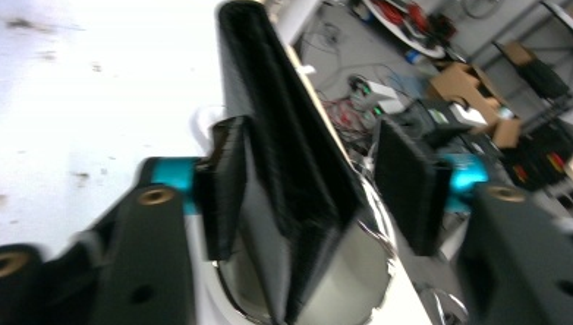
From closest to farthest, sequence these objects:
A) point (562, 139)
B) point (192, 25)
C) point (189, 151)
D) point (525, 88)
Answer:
point (189, 151), point (192, 25), point (562, 139), point (525, 88)

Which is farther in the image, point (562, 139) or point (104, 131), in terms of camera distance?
point (562, 139)

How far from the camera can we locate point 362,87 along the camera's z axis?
1.766 meters

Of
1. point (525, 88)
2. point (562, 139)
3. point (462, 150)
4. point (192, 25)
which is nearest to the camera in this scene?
point (192, 25)

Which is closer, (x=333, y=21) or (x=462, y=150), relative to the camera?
(x=462, y=150)

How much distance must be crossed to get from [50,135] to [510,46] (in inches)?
122.08

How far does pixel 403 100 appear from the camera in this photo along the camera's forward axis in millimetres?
2182

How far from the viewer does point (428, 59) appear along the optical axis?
278.5cm

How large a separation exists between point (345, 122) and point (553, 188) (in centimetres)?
92.9

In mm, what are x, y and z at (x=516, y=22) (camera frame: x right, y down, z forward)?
(1838, -1119, 2518)

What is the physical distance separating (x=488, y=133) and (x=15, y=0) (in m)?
2.388

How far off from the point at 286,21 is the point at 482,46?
3.098m

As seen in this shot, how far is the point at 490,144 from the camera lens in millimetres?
1567

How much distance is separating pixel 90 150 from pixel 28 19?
15.2cm

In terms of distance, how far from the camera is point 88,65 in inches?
11.79

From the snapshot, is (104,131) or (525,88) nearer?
(104,131)

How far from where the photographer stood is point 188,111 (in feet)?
1.081

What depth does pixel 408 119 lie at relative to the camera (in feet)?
4.702

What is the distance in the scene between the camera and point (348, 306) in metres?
0.199

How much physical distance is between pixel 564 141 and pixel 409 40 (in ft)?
4.163

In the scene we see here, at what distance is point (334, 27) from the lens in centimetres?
229.0

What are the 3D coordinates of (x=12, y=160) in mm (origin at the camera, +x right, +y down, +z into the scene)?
(-196, -2, 226)

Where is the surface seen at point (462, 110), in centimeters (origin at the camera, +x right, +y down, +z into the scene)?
(81.8, -24.2, 147.6)
